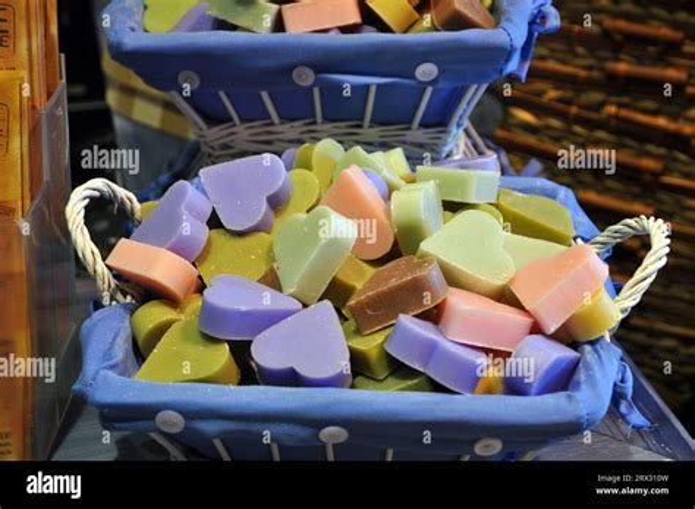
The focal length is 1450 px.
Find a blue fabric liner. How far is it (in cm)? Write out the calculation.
Pixel: (351, 407)
Opposite edges: (78, 393), (628, 389)
Size in pixels = √((628 - 78)² + (393 - 389)²) = 550 px
Physical size ≈ 32.5 cm
Distance from the camera = focal length · physical size / size in pixels = 1450 · 32.5 / 550 = 85.7 cm
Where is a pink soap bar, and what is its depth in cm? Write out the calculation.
Pixel: (559, 285)
Opposite edges: (525, 307), (600, 258)
Size in pixels = √((600 - 525)² + (307 - 258)²) = 90 px
Physical size ≈ 5.6 cm
Distance from the camera = focal length · physical size / size in pixels = 1450 · 5.6 / 90 = 90.2 cm
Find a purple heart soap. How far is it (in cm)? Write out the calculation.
Pixel: (436, 354)
Opposite edges: (393, 330), (480, 379)
Size in pixels = √((480 - 393)² + (379 - 330)²) = 100 px
Physical size ≈ 6.1 cm
Distance from the camera = focal length · physical size / size in pixels = 1450 · 6.1 / 100 = 88.5 cm
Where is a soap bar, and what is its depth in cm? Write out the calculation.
Pixel: (189, 358)
Opposite edges: (150, 355), (235, 363)
Size in pixels = √((235 - 150)² + (363 - 355)²) = 85 px
Physical size ≈ 5.3 cm
Distance from the camera = focal length · physical size / size in pixels = 1450 · 5.3 / 85 = 90.4 cm
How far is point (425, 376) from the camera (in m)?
0.900
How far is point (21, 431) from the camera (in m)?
0.955
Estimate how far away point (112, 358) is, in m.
0.893
